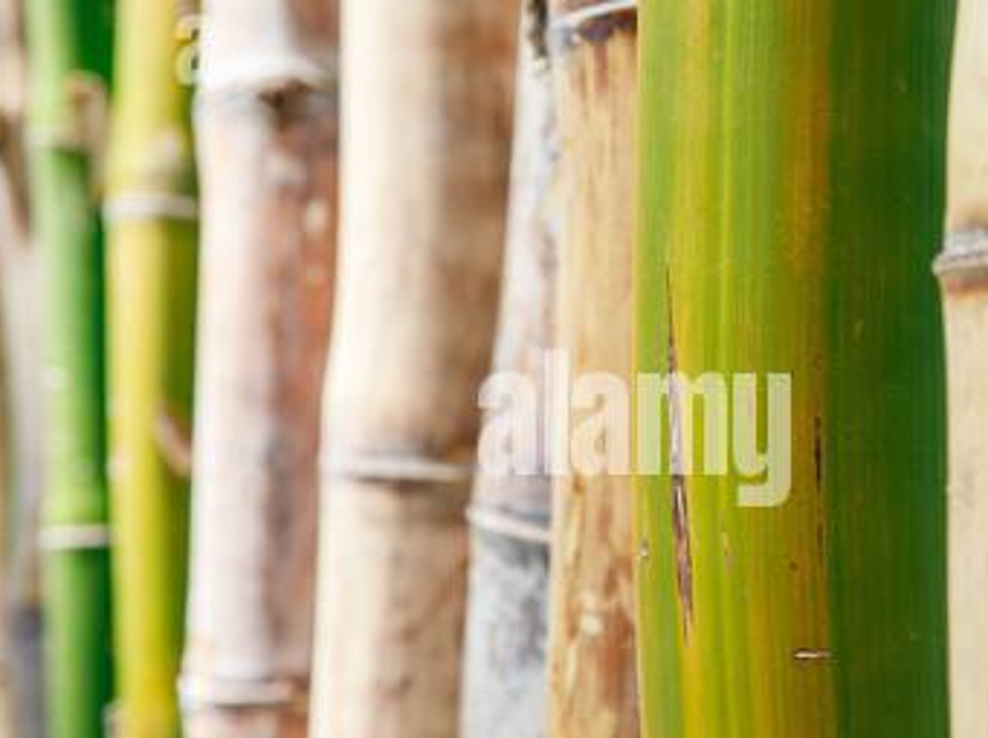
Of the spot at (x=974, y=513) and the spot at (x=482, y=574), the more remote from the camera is the spot at (x=482, y=574).
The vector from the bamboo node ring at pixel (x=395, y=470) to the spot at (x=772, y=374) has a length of 461 millimeters.
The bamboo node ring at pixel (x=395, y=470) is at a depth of 1451 millimeters.
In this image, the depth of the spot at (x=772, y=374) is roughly 1027 millimeters.
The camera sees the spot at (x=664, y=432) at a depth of 1059 millimeters.
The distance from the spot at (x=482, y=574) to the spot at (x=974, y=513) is 413 millimeters.
